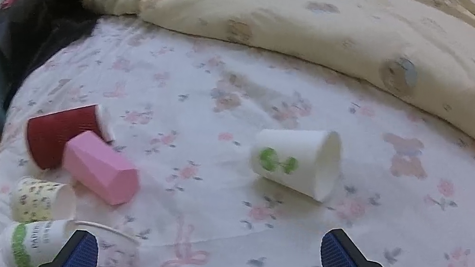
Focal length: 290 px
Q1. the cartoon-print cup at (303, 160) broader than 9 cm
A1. no

